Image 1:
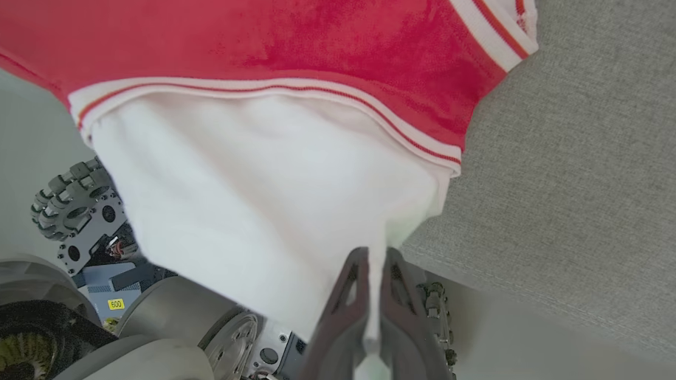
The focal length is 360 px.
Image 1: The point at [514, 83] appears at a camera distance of 15.4 centimeters.
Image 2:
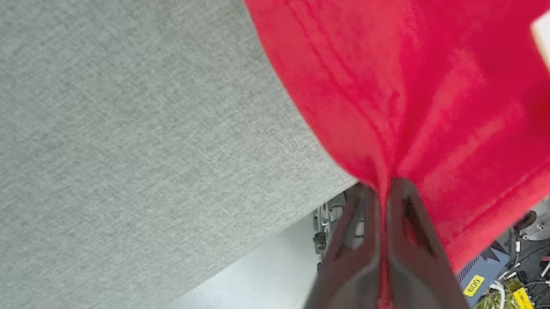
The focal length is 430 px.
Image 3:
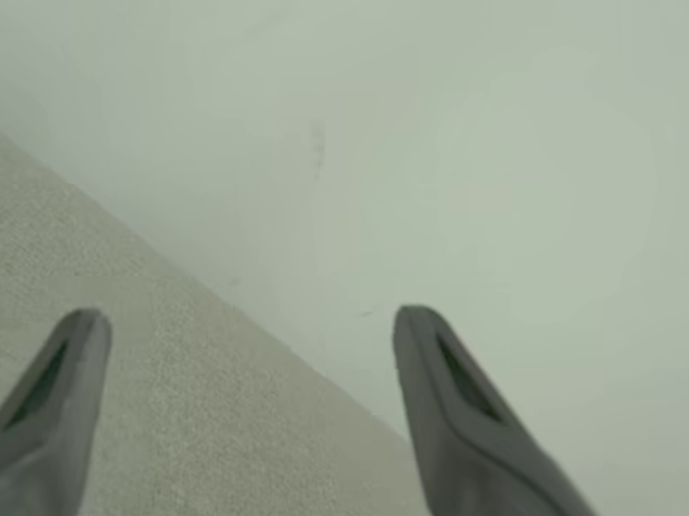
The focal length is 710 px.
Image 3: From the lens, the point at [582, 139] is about 62.2 centimeters away.
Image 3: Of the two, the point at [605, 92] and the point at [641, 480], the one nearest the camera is the point at [605, 92].
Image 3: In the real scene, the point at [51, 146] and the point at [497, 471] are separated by 55.2 centimeters, point to point.
